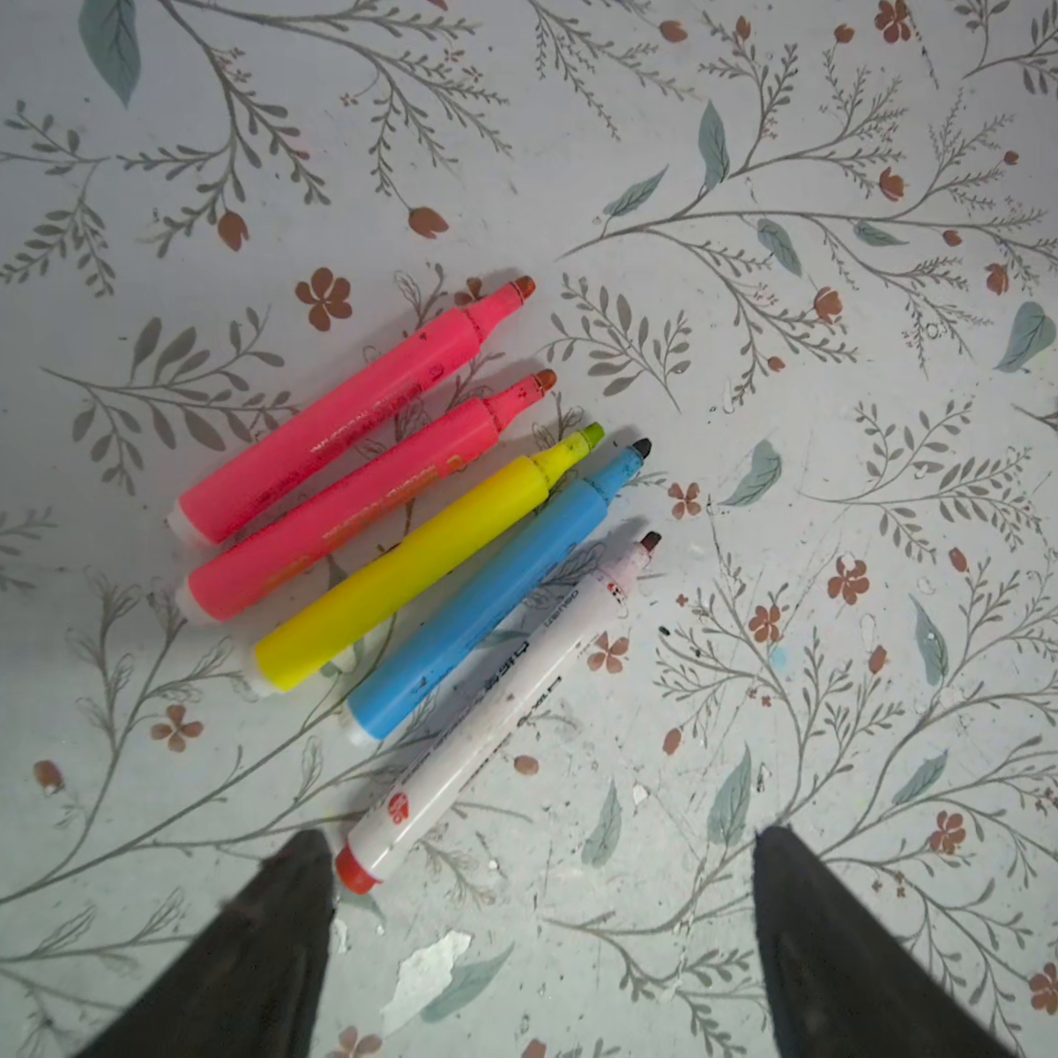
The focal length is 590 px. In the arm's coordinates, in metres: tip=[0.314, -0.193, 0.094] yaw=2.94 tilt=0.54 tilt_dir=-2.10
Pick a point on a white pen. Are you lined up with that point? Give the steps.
White pen: at (525, 681)
Going straight down, the gripper lands at: (491, 721)
Error right in the picture: about 0.010 m
Error up in the picture: about 0.010 m
Picture right, in the arm's axes = (cos(yaw), sin(yaw)) = (cos(2.94), sin(2.94)) = (-0.980, 0.200)
Picture up, in the arm's axes = (-sin(yaw), cos(yaw)) = (-0.200, -0.980)
Move = error right * picture right + error up * picture up = 0.010 * (-0.980, 0.200) + 0.010 * (-0.200, -0.980) = (-0.012, -0.008) m
New position = tip + move = (0.314, -0.193) + (-0.012, -0.008) = (0.302, -0.201) m
Length of the move = sqrt((-0.012)^2 + (-0.008)^2) = 0.014 m
Lined up (within 0.02 m)? 0.014 < 0.02, so yes
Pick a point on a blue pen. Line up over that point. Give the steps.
Blue pen: at (407, 677)
Going straight down, the gripper lands at: (491, 721)
Error right in the picture: about -0.024 m
Error up in the picture: about 0.013 m
Picture right, in the arm's axes = (cos(yaw), sin(yaw)) = (cos(2.94), sin(2.94)) = (-0.980, 0.200)
Picture up, in the arm's axes = (-sin(yaw), cos(yaw)) = (-0.200, -0.980)
Move = error right * picture right + error up * picture up = -0.024 * (-0.980, 0.200) + 0.013 * (-0.200, -0.980) = (0.021, -0.018) m
New position = tip + move = (0.314, -0.193) + (0.021, -0.018) = (0.335, -0.211) m
Length of the move = sqrt(0.021^2 + (-0.018)^2) = 0.028 m
Already lined up (within 0.02 m)? 0.028 >= 0.02, so no
